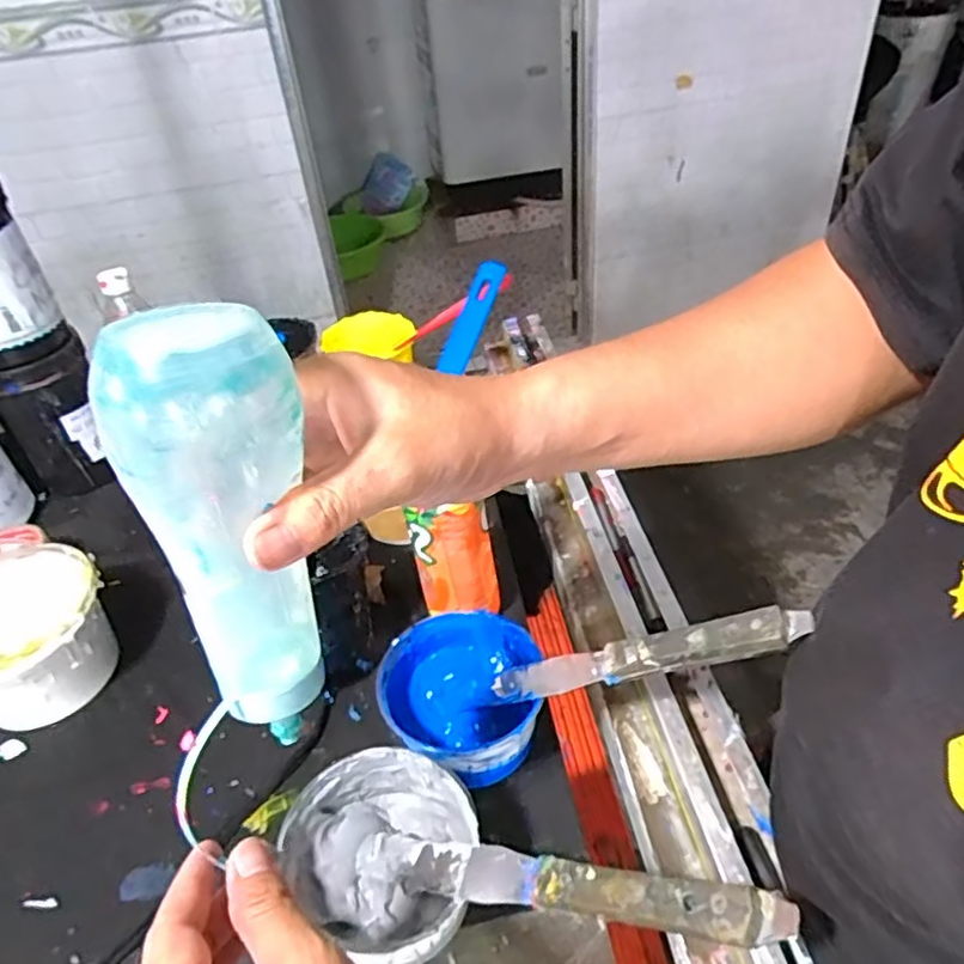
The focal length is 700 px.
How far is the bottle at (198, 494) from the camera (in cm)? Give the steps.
Endpoints: (176, 306), (282, 741)
Actual size ≈ 16.6 cm
Size in pixels = sqrt((282 - 176)^2 + (741 - 306)^2) = 448 px
Distance from the camera = focal length * actual size / size in pixels = 700 * 16.6 / 448 = 25.9 cm
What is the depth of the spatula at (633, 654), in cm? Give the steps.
Endpoints: (494, 692), (812, 621)
Actual size ≈ 20.4 cm
Size in pixels = sqrt((812 - 494)^2 + (692 - 621)^2) = 326 px
Distance from the camera = focal length * actual size / size in pixels = 700 * 20.4 / 326 = 43.8 cm
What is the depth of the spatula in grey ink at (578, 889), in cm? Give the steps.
Endpoints: (408, 864), (800, 927)
Actual size ≈ 19.6 cm
Size in pixels = sqrt((800 - 408)^2 + (927 - 864)^2) = 397 px
Distance from the camera = focal length * actual size / size in pixels = 700 * 19.6 / 397 = 34.6 cm
